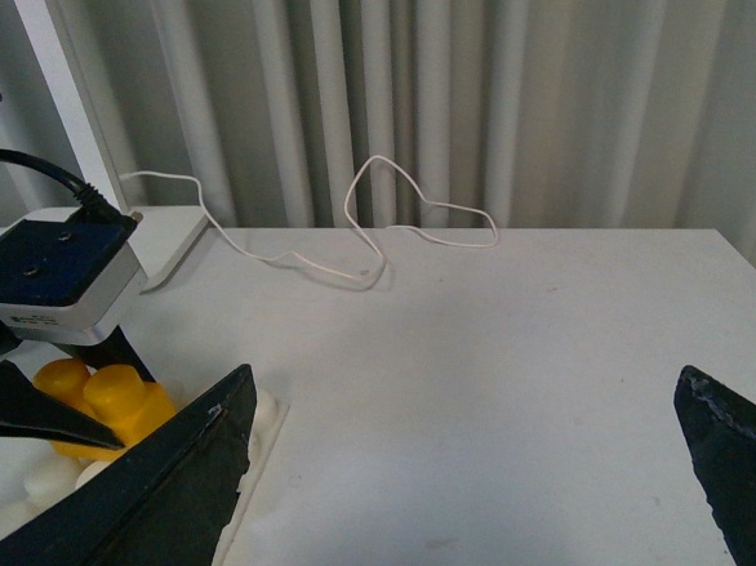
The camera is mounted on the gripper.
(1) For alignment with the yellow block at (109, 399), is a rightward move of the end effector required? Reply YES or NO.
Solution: NO
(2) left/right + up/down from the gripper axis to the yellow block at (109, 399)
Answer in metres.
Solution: left: 0.163 / down: 0.120
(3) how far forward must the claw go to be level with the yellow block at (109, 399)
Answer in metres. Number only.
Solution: 0.113
